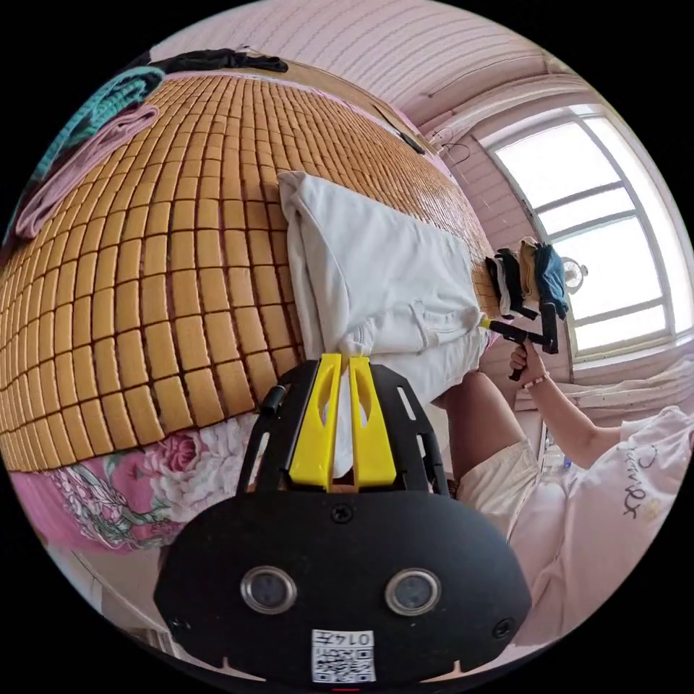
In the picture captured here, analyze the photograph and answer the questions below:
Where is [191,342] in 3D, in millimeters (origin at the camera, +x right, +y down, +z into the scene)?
(-118, -9, 124)

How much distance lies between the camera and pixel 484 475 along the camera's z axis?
32.6 cm

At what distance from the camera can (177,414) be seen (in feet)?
0.355

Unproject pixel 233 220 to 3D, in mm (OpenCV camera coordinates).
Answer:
(-114, -131, 155)

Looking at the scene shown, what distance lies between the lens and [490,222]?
129.3cm

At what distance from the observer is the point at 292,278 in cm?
18.5

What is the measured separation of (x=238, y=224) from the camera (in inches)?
6.22

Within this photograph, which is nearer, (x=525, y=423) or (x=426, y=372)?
(x=426, y=372)

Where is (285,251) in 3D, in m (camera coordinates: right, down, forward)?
(-0.067, -0.107, 0.190)

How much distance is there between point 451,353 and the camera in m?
0.356

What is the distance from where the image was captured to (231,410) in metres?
0.135

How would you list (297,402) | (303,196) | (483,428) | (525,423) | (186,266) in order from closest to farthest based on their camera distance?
(297,402) < (186,266) < (303,196) < (483,428) < (525,423)

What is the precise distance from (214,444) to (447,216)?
0.833m

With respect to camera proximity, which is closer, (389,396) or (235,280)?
(389,396)

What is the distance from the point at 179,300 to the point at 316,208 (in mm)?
157

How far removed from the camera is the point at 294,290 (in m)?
0.183

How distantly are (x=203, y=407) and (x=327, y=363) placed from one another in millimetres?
100

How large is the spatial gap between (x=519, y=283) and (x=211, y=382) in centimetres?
99.3

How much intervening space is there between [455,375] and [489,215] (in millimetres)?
1846

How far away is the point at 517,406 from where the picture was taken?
1.335 m

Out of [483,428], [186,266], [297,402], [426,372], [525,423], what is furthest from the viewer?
[525,423]

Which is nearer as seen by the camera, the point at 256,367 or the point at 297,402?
the point at 297,402

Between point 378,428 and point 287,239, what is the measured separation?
0.674 feet
